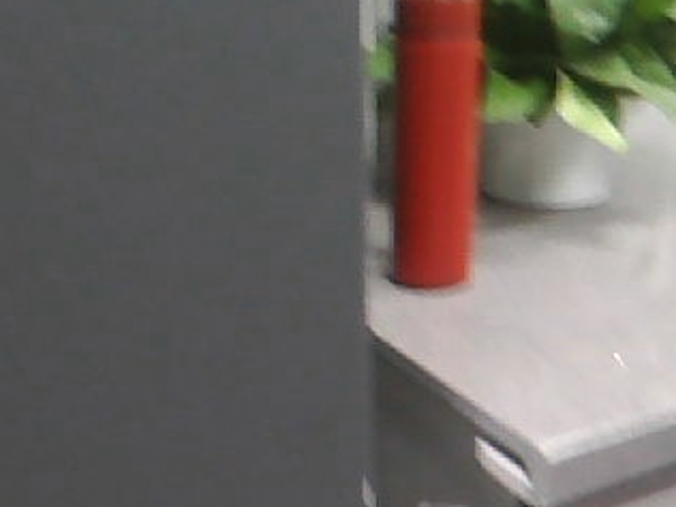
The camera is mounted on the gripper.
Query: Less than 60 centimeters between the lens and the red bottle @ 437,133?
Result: no
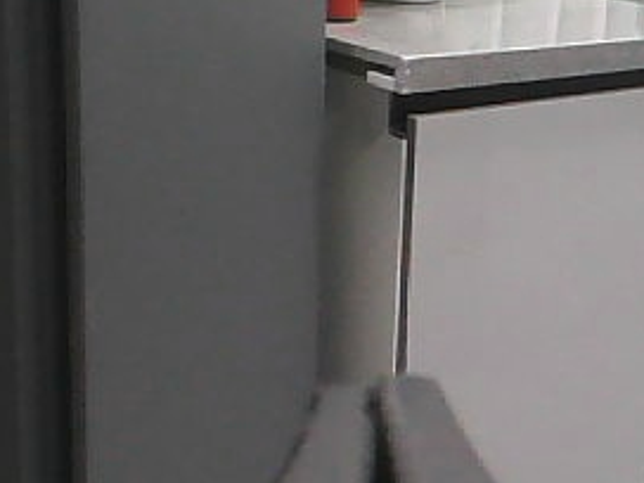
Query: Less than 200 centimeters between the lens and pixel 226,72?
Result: yes
